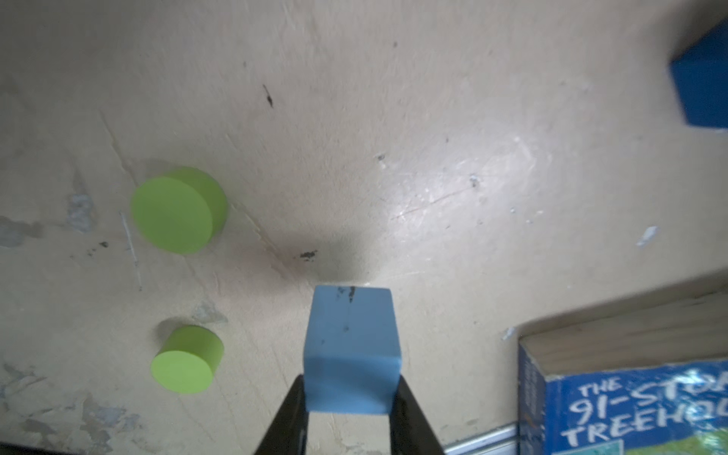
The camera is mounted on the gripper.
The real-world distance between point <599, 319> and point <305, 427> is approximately 170mm.
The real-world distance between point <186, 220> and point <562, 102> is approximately 155mm.
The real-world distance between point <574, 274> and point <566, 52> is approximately 101mm.
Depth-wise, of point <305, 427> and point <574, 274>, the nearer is point <305, 427>.
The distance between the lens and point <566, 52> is 95mm.
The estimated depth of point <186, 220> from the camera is 99mm.
